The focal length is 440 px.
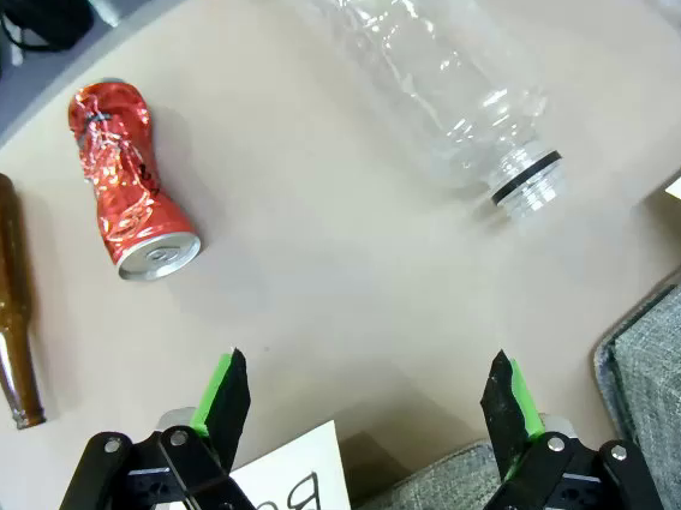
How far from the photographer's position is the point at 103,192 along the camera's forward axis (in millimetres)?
229

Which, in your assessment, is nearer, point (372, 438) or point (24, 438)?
point (372, 438)

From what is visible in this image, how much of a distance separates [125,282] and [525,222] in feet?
0.833

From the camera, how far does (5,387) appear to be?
0.772 ft

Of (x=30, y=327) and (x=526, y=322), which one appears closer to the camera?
(x=526, y=322)

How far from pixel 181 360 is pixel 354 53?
0.736 ft

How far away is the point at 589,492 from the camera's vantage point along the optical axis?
0.278ft

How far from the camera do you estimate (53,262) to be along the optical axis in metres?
0.278

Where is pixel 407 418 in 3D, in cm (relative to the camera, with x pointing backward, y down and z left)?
(-23.2, 9.2, -3.8)

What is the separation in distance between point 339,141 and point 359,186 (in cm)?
3.2

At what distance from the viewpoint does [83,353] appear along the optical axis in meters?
0.265

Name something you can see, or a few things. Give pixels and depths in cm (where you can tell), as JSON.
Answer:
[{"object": "red dented can", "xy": [130, 190], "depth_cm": 22.3}, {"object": "large clear plastic bottle", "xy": [442, 75]}]

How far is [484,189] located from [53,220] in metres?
0.305

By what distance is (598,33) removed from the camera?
9.47 inches

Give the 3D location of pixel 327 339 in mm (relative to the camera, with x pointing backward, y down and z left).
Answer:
(-243, 48, 7)

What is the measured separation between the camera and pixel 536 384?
223 mm

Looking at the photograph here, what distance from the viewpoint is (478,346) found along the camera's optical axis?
0.231m
